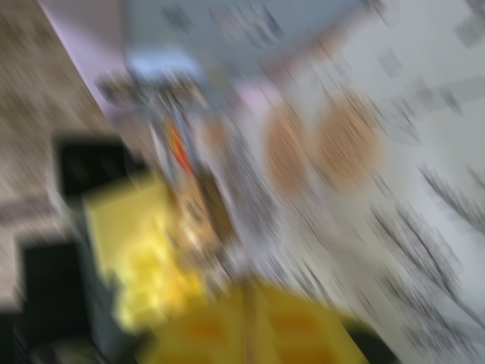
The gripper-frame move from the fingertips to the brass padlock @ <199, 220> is 1.5cm left, 2.2cm up and 0.9cm forward.
